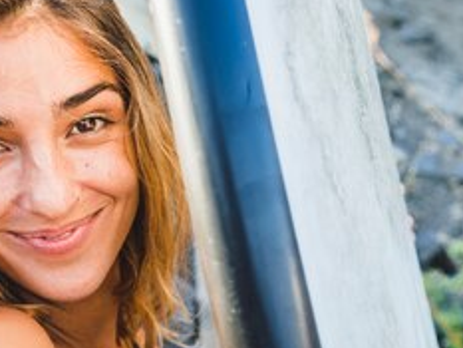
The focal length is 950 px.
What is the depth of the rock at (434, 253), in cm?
362.7
